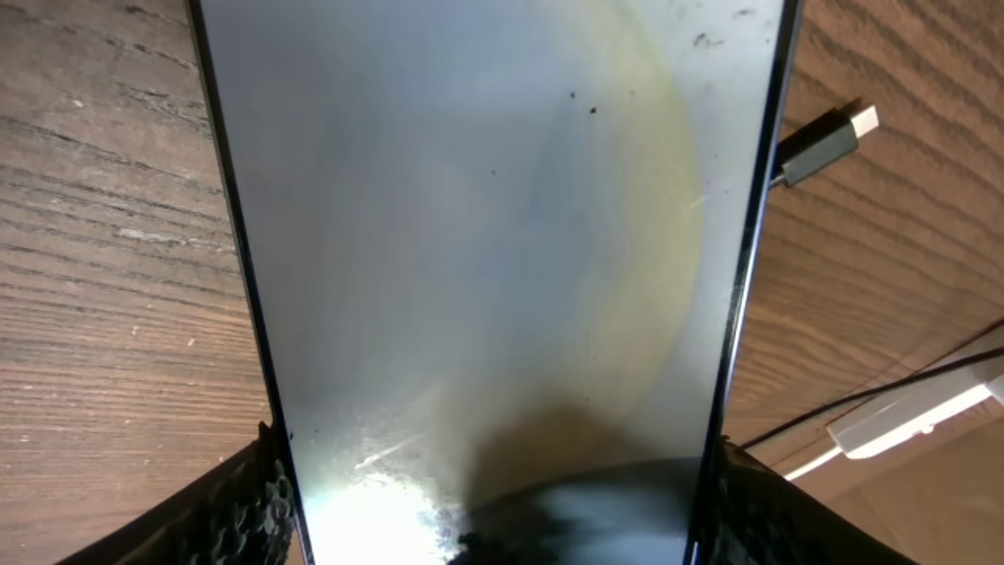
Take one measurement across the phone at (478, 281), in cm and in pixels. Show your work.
True size ≈ 7.3 cm
Opposite edges: (245, 281), (749, 281)
Size in the image = 749 - 245 = 504 px
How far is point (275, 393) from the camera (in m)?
0.080
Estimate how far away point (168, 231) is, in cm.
10.8
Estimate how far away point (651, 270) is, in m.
0.073
